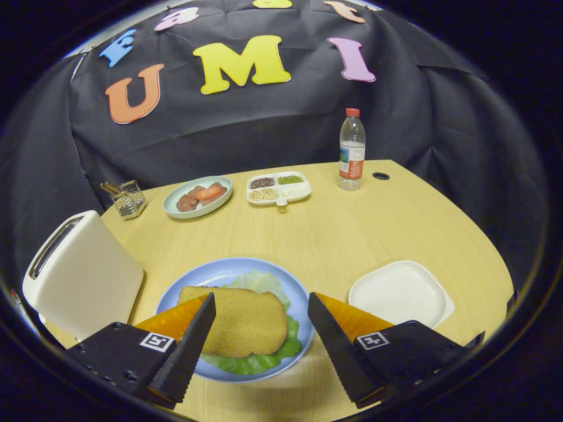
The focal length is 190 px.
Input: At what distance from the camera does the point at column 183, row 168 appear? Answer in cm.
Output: 70.1 centimeters
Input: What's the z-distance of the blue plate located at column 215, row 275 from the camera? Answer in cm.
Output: 24.7 centimeters
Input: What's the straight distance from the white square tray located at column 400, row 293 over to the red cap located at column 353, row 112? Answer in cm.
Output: 41.3 centimeters
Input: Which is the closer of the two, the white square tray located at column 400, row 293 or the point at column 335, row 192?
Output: the white square tray located at column 400, row 293
